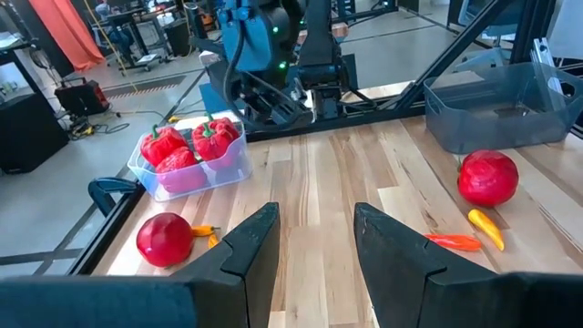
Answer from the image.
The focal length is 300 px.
**Question:** For this image, is the spot at pixel (176, 104) less than 30 feet away from the camera?
**Answer:** yep

**Question:** Please report the distance between the lens and the spot at pixel (102, 142). I need it in feet.
**Answer:** 9.9

**Question:** How do the spot at pixel (245, 16) and the spot at pixel (344, 157) compare, which is closer to the camera?
**Answer:** spot at pixel (245, 16)

